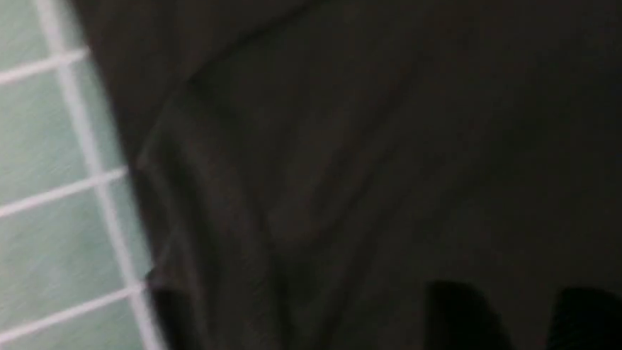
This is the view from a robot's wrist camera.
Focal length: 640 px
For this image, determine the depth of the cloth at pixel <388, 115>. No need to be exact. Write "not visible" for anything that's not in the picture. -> 8 inches
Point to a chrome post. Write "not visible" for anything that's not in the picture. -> not visible
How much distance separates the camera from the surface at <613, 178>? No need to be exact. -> 9 inches
